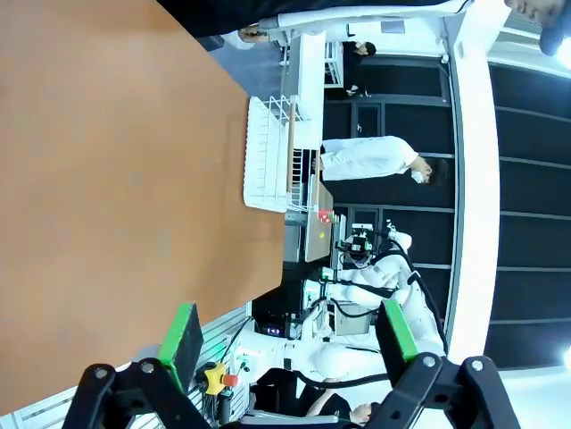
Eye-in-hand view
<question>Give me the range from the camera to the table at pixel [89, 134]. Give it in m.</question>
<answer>0.35 m.</answer>
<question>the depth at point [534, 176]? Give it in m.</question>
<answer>3.82 m.</answer>
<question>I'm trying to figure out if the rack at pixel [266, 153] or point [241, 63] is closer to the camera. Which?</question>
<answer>The rack at pixel [266, 153].</answer>
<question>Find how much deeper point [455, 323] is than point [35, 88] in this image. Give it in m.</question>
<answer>3.92 m.</answer>
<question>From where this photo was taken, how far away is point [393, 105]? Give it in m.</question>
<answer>4.95 m.</answer>
